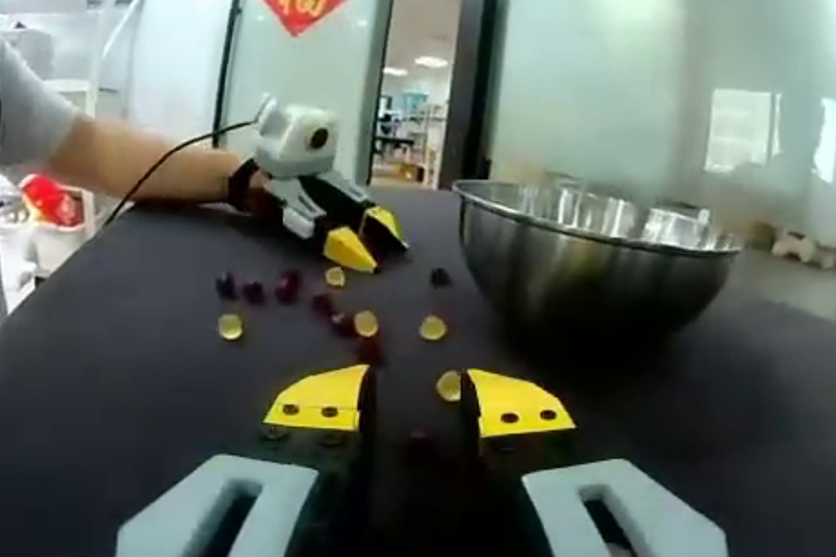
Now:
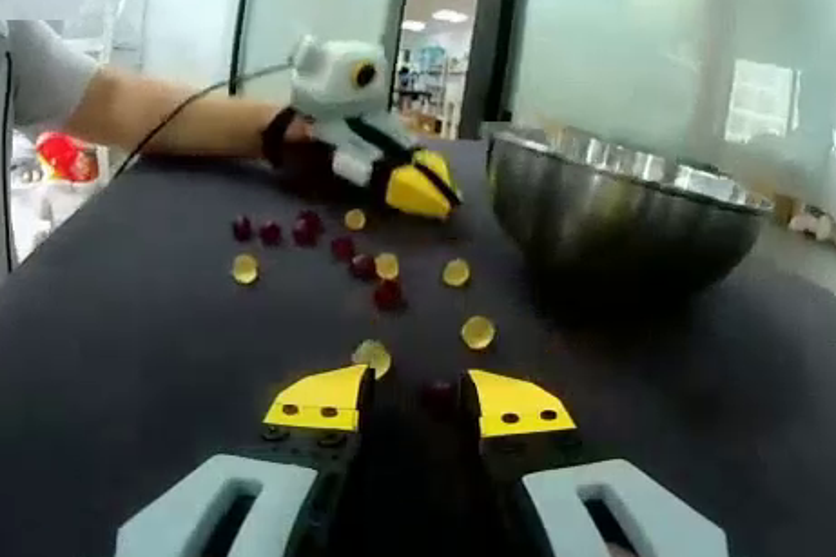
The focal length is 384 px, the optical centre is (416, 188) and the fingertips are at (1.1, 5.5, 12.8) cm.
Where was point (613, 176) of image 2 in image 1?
[580, 236]
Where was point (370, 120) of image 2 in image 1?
[325, 178]
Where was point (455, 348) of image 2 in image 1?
[432, 400]
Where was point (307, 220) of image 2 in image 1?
[290, 278]
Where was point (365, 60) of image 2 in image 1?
[319, 124]
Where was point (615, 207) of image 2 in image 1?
[582, 266]
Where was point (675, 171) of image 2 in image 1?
[647, 216]
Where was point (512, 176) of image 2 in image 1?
[483, 236]
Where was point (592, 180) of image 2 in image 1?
[559, 241]
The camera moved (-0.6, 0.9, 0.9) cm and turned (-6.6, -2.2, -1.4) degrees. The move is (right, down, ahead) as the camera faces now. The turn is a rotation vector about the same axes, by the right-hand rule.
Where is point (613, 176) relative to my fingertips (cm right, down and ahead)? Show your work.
Same point in image 1: (580, 236)
Lens distortion: too large to triangulate
Depth by eye ~ 14.6 cm
Right of the camera ~ 8.3 cm
Down from the camera ~ -0.5 cm
From the fingertips = (right, down, depth) - fingertips = (8.3, -0.5, 14.6) - (1.1, 5.5, 12.8) = (7.2, -6.0, 1.8) cm
Would closing now pinch that exact spot? no
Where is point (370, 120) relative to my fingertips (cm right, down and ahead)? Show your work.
Same point in image 1: (325, 178)
Lens distortion: too large to triangulate
Depth by eye ~ 35.0 cm
Right of the camera = (x - centre x) * depth / focal length = (370 - 416) * 35.0 / 384 = -4.2 cm
Down from the camera = (y - centre y) * depth / focal length = (120 - 188) * 35.0 / 384 = -6.2 cm
From the fingertips = (right, down, depth) - fingertips = (-4.2, -6.2, 35.0) - (1.1, 5.5, 12.8) = (-5.3, -11.7, 22.2) cm
Would closing now pinch that exact spot? no
